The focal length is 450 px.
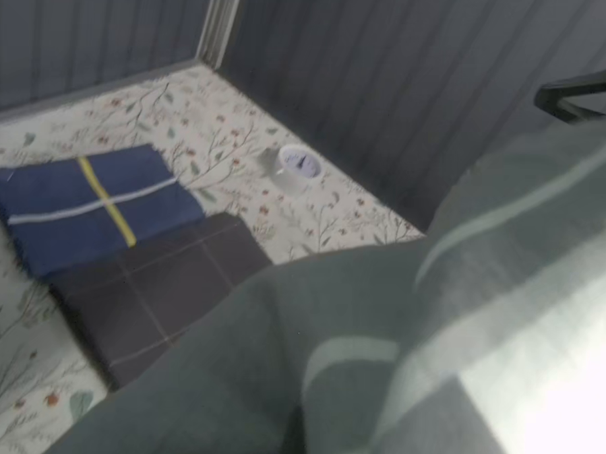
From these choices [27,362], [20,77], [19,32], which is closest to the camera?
[27,362]

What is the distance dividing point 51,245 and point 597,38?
29.62 inches

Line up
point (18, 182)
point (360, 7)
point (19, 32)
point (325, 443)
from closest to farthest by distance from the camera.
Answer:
point (325, 443)
point (18, 182)
point (19, 32)
point (360, 7)

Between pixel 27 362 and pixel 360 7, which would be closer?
pixel 27 362

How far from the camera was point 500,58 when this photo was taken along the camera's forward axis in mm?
679

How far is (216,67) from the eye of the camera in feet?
3.191

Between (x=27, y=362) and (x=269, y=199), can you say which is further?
(x=269, y=199)

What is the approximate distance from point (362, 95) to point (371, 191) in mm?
186

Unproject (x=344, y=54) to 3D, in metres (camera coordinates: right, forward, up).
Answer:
(0.078, 0.813, 0.304)

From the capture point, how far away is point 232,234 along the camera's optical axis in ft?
2.038

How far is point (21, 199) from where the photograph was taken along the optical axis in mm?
542

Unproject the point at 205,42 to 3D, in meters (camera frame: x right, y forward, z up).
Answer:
(-0.206, 0.936, 0.370)

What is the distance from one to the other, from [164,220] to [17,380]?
0.718ft

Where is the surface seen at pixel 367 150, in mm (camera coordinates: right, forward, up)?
(128, 876, 144)

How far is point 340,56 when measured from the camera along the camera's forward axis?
2.688 feet

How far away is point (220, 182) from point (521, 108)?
0.493 metres

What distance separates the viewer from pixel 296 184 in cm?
74.2

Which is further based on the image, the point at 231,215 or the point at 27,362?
the point at 231,215

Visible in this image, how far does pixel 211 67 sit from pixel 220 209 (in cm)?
43.1

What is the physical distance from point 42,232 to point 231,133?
1.159 feet

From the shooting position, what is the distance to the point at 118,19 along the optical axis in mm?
720

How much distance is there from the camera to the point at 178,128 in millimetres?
750

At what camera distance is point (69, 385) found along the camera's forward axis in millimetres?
458
